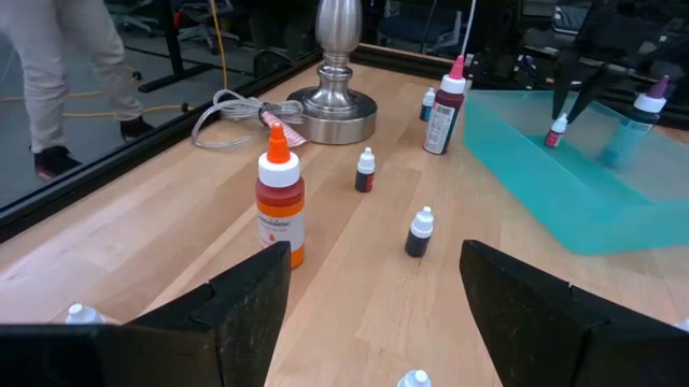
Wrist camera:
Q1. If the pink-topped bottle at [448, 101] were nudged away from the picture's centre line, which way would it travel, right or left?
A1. right

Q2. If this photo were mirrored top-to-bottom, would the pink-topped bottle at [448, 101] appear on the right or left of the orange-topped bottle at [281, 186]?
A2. right

